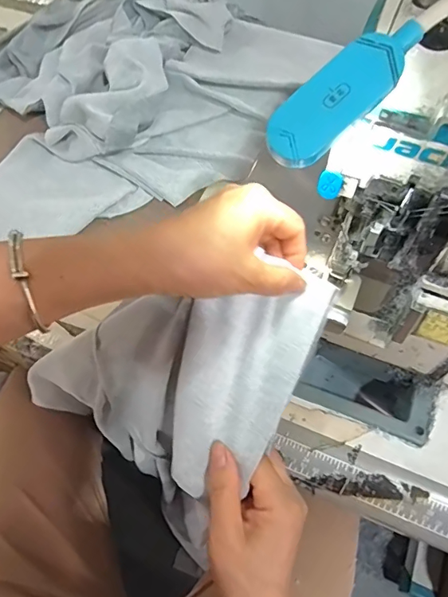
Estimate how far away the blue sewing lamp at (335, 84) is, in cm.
23.2
